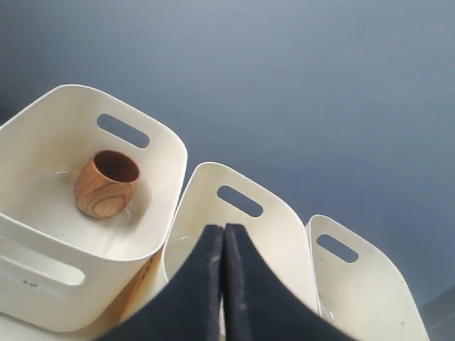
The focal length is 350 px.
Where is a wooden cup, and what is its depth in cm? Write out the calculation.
Position in the image: (104, 186)
Edge pixels: (90, 215), (121, 153)
Span in pixels = √((121 - 90)² + (215 - 153)²) = 69 px
True span ≈ 9.1 cm
Distance = focal length × true span / span in pixels = 350 × 9.1 / 69 = 46.2 cm
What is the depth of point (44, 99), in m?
0.394
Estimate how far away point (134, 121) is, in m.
0.483
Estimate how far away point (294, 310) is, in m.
0.070
